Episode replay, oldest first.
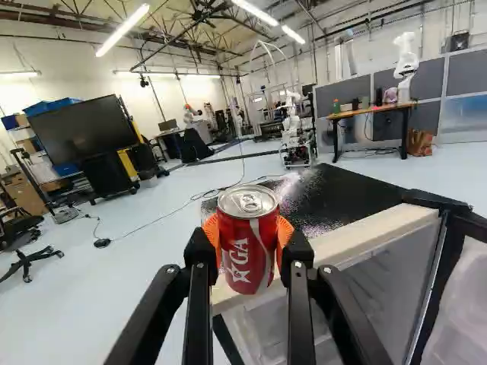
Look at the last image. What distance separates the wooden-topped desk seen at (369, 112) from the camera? 2.43 meters.
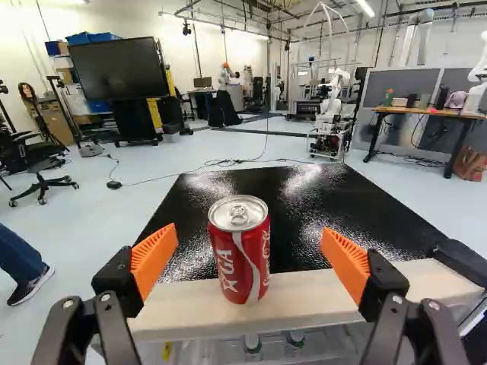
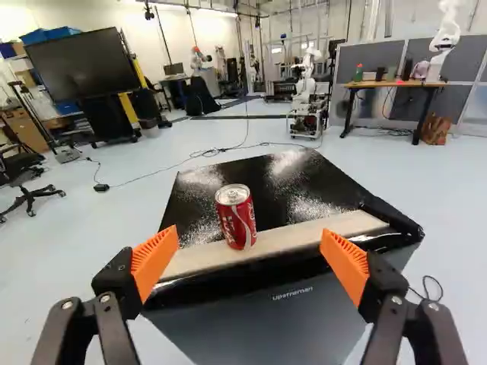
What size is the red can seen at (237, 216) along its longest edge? 0.11 meters.
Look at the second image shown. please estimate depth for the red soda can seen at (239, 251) 0.15 meters.
